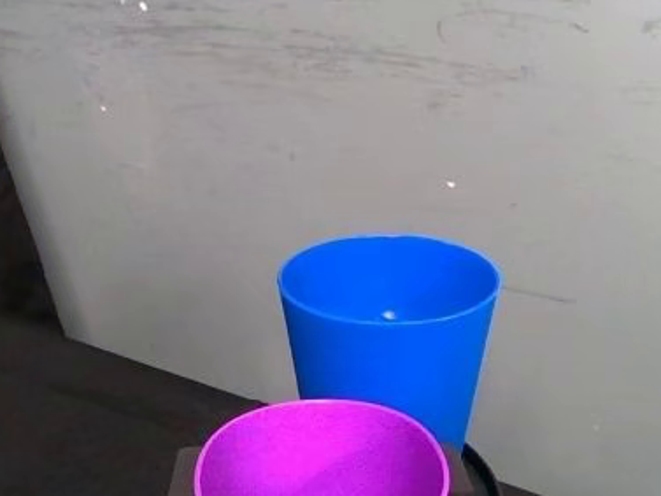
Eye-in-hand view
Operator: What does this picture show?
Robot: A bright magenta cup sits in front of a taller-looking blue cup, with a scuffed grey panel behind them.
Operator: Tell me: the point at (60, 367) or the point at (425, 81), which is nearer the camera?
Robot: the point at (60, 367)
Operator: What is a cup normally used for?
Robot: Holding drinks
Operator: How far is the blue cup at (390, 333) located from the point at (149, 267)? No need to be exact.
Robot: 69 centimetres
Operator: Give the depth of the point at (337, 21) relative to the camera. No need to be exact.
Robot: 57 centimetres
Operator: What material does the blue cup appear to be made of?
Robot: The blue cup appears to be made of plastic.
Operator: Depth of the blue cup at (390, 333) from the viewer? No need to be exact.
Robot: 19 centimetres
